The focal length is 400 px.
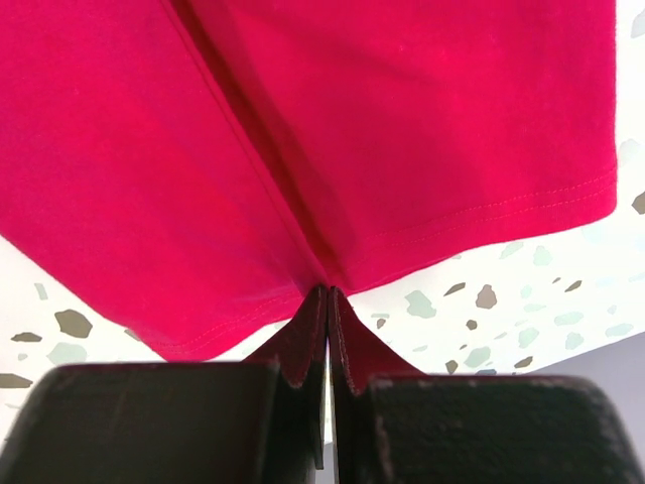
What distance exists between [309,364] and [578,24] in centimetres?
13.4

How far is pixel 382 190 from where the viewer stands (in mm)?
159

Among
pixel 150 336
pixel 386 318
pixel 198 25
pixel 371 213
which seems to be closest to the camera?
pixel 198 25

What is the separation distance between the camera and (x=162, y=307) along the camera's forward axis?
0.183 metres

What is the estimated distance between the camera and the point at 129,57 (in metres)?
0.121

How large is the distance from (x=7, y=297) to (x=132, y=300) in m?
0.057

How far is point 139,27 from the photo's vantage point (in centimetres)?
11.6

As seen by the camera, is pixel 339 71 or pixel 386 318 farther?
pixel 386 318

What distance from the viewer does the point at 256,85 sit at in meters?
0.129

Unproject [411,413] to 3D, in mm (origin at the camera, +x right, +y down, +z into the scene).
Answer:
(6, 13, 31)

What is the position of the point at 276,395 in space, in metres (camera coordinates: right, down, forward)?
(-0.005, 0.014, 0.038)

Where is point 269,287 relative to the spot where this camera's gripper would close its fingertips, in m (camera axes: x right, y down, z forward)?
(-0.027, 0.000, 0.035)

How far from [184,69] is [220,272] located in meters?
0.085

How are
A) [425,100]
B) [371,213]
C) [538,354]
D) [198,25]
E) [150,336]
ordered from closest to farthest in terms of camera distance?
[198,25] < [425,100] < [371,213] < [150,336] < [538,354]

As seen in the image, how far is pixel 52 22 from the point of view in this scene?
0.368 ft

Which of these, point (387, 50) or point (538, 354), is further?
point (538, 354)

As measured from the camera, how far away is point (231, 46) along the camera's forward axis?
0.122 metres

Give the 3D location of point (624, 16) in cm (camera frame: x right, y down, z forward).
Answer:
(9.9, -7.8, 13.2)

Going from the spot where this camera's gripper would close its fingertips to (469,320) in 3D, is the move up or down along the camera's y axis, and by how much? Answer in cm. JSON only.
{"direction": "down", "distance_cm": 2.4}

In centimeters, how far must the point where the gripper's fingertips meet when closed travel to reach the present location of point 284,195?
4.2

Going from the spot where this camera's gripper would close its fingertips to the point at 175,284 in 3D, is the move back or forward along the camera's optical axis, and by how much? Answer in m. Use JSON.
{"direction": "forward", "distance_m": 0.028}

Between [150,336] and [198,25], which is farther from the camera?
[150,336]

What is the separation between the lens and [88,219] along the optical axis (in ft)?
0.499

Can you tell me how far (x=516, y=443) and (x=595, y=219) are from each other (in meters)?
0.166

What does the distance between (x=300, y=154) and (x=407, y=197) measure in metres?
0.047

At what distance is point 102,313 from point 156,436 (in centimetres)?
17.6

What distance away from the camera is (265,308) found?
0.630 ft
